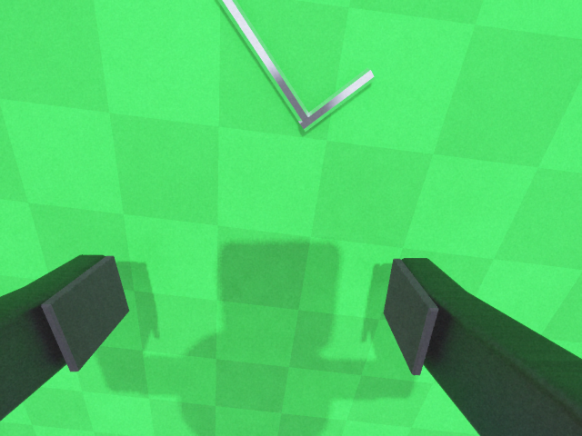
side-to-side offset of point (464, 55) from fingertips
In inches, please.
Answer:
In the left-right direction, point (464, 55) is displaced from the claw by 2.4 in right.
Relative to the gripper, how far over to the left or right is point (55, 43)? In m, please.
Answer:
The off-center distance of point (55, 43) from the gripper centerline is 0.056 m left.
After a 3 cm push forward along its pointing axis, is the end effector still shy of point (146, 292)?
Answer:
No.
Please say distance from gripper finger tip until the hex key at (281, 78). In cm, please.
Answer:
The separation between the fingertips and the hex key at (281, 78) measures 6.3 cm.
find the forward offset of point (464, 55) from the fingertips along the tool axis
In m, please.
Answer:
The along-axis distance from the fingertips to point (464, 55) works out to 0.013 m.
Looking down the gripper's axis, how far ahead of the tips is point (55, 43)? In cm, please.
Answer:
Measured along the approach axis, the fingertips are short of point (55, 43) by 1.6 cm.
